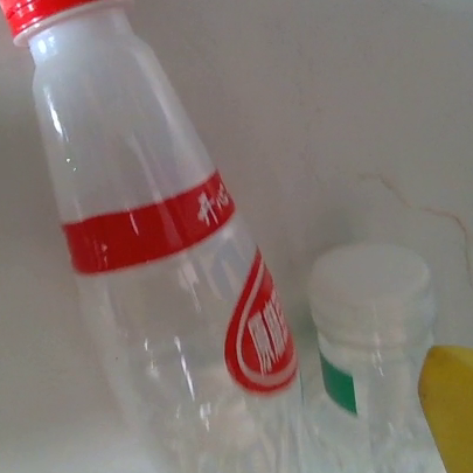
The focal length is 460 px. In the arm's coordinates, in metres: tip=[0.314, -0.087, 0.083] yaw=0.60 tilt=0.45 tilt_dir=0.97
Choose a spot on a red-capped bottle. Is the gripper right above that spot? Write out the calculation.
Red-capped bottle: pixel (155, 245)
Spot straight below the gripper: (161, 333)
Error right in the picture ~ 0.001 m
Error up in the picture ~ 0.020 m
Picture right, in the arm's axes = (cos(yaw), sin(yaw)) = (cos(0.60), sin(0.60)) = (0.825, 0.565)
Picture up, in the arm's axes = (-sin(yaw), cos(yaw)) = (-0.565, 0.825)
Move = error right * picture right + error up * picture up = 0.001 * (0.825, 0.565) + 0.020 * (-0.565, 0.825) = (-0.010, 0.017) m
New position = tip + move = (0.314, -0.087) + (-0.010, 0.017) = (0.304, -0.070) m
Distance to move = sqrt((-0.010)**2 + 0.017**2) = 0.01972 m
Lined up (within 0.02 m)? 0.01972 < 0.02, so yes
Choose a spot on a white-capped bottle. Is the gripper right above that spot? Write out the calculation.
White-capped bottle: pixel (369, 327)
Spot straight below the gripper: (161, 333)
Error right in the picture ~ 0.073 m
Error up in the picture ~ -0.022 m
Picture right, in the arm's axes = (cos(yaw), sin(yaw)) = (cos(0.60), sin(0.60)) = (0.825, 0.565)
Picture up, in the arm's axes = (-sin(yaw), cos(yaw)) = (-0.565, 0.825)
Move = error right * picture right + error up * picture up = 0.073 * (0.825, 0.565) + (-0.022) * (-0.565, 0.825) = (0.073, 0.023) m
New position = tip + move = (0.314, -0.087) + (0.073, 0.023) = (0.387, -0.064) m
Distance to move = sqrt(0.073**2 + 0.023**2) = 0.077 m
Lined up (within 0.02 m)? 0.077 >= 0.02, so no
